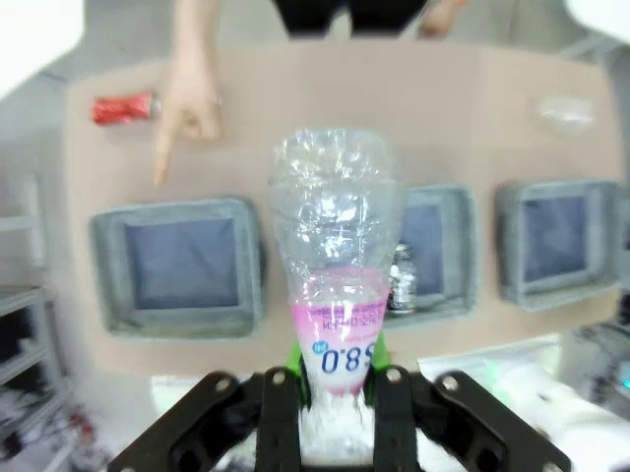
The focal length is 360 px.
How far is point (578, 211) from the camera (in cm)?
60.9
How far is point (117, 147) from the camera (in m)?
0.575
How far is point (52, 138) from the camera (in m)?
1.347
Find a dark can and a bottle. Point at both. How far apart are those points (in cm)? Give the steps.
Dark can: pixel (401, 302), depth ≈ 56.2 cm
Bottle: pixel (336, 186), depth ≈ 9.9 cm
Offset across the image ≈ 17.1 cm
Depth offset = 56.2 − 9.9 = 46.3 cm
Distance = √(offset across the image² + depth offset²) = √(17.1² + 46.3²) = 49.4 cm
